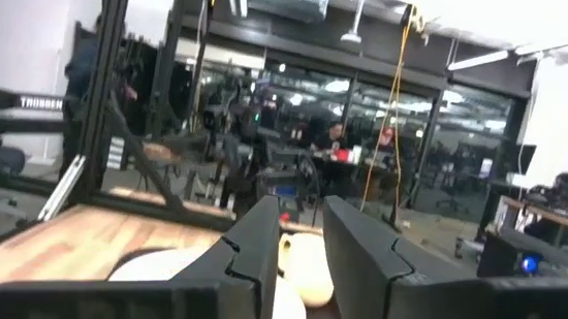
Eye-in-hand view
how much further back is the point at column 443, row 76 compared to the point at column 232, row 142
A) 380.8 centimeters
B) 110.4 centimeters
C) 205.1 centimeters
A) 380.8 centimeters
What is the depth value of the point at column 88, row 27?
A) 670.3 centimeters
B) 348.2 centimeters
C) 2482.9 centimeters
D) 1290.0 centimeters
B) 348.2 centimeters
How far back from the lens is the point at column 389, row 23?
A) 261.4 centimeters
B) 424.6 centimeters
B) 424.6 centimeters
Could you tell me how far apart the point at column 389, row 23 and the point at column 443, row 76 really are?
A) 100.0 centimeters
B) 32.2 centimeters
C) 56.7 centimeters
A) 100.0 centimeters
